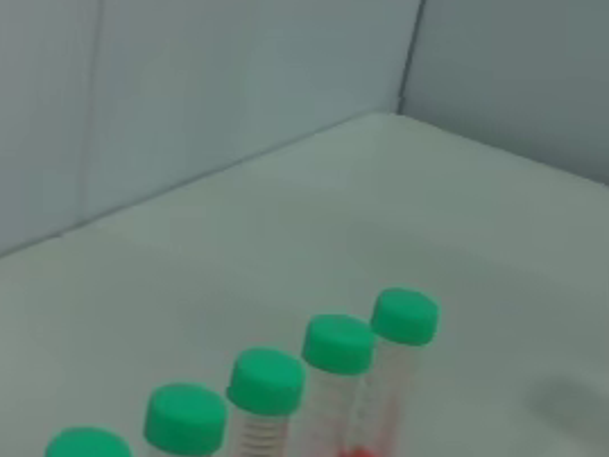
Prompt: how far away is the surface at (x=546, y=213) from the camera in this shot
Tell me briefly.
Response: The surface at (x=546, y=213) lies at roughly 85.3 centimeters from the camera.

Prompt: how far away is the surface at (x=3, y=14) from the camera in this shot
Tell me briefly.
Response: The surface at (x=3, y=14) lies at roughly 59.2 centimeters from the camera.

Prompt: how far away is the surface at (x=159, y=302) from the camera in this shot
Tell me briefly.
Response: The surface at (x=159, y=302) lies at roughly 63.3 centimeters from the camera.

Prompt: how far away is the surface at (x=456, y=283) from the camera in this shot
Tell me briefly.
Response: The surface at (x=456, y=283) lies at roughly 72.7 centimeters from the camera.

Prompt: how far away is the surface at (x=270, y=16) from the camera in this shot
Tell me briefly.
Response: The surface at (x=270, y=16) lies at roughly 79.7 centimeters from the camera.

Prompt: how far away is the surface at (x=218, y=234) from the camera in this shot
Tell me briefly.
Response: The surface at (x=218, y=234) lies at roughly 72.1 centimeters from the camera.

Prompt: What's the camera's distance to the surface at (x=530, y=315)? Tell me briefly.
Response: The surface at (x=530, y=315) sits 70.6 centimeters from the camera.

